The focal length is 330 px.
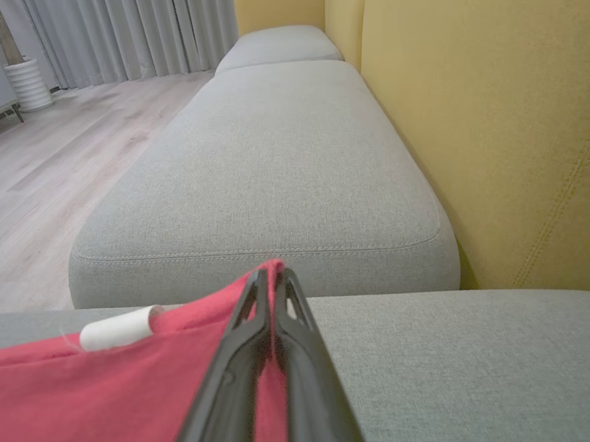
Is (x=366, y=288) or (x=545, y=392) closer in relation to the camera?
(x=545, y=392)

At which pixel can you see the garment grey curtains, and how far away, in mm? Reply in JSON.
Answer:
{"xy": [129, 29], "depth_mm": 2976}

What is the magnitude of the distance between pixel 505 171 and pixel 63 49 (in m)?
3.918

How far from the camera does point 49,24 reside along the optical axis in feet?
9.540

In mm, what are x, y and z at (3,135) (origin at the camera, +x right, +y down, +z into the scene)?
(-2028, -605, 2132)

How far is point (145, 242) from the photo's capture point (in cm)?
41.9

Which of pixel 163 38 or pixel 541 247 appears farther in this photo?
pixel 163 38

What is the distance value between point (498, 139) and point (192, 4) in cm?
325.8

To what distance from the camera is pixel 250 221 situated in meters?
0.429

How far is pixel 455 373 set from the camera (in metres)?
0.222

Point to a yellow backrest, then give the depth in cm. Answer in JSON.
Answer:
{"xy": [540, 121], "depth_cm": 35.2}

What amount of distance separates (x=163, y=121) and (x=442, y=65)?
1.815 m

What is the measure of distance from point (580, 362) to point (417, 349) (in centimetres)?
11.1

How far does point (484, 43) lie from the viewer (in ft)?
1.459

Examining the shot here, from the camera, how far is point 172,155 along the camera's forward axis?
0.599m

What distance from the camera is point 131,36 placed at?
9.855ft

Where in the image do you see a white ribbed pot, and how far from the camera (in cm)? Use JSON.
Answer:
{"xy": [28, 85], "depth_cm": 248.2}

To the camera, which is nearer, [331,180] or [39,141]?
[331,180]

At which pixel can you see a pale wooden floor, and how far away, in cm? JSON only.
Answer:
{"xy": [10, 186], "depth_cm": 142.9}

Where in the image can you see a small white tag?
[118,328]

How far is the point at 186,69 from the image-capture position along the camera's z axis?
10.405 ft

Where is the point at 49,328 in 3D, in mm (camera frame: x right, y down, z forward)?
(-231, 101, 278)
